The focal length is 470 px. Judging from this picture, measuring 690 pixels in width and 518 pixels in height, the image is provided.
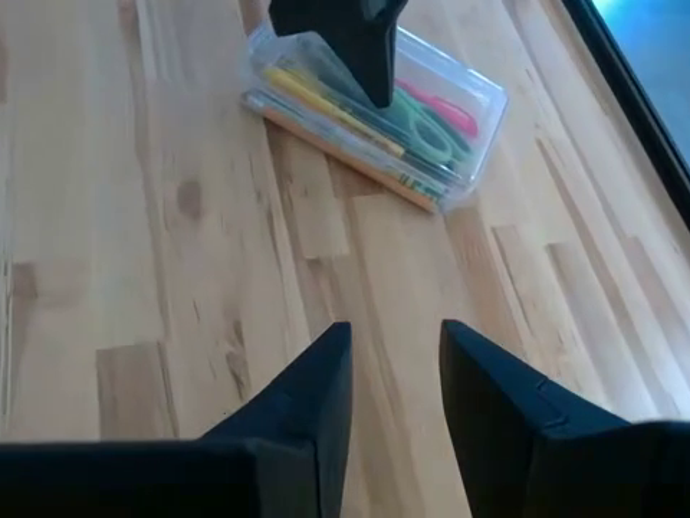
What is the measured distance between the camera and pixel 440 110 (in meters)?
0.398

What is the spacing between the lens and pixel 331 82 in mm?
352

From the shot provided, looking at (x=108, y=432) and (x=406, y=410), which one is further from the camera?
(x=406, y=410)

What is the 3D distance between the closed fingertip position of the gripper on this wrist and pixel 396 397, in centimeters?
22.8

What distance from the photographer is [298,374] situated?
0.256ft

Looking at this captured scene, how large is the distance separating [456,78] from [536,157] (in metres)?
0.110

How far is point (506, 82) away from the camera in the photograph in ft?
1.596

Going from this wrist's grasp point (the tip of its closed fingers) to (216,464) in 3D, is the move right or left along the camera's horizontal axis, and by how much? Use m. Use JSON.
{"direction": "left", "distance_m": 0.022}

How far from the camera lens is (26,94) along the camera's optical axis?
339 mm

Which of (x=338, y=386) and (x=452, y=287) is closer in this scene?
(x=338, y=386)

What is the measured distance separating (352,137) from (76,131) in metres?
0.204

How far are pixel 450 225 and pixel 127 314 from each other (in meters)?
0.255

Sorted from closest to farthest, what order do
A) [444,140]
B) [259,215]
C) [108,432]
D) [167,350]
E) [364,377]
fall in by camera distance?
[108,432] → [167,350] → [364,377] → [259,215] → [444,140]

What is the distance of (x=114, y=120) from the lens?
0.349 m

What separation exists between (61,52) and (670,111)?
2.566 m

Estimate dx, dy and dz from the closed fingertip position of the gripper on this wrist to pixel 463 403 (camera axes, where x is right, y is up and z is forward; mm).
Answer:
(9, -8, -25)

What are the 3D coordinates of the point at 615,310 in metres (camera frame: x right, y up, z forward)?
(0.237, -0.045, 0.404)

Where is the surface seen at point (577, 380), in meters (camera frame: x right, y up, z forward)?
(0.184, -0.096, 0.365)

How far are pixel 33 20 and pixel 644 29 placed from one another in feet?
9.447

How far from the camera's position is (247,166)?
36.4 cm

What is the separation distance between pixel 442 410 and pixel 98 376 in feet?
0.733

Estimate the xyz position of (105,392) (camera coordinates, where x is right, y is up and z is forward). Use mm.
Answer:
(-142, -79, 276)

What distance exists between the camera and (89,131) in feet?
1.116

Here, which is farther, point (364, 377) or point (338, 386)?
point (364, 377)

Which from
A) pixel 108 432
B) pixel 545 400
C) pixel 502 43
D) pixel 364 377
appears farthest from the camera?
pixel 502 43

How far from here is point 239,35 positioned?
1.364 ft

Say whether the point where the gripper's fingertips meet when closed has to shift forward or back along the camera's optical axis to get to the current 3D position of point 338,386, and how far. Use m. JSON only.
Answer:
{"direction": "back", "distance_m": 0.031}
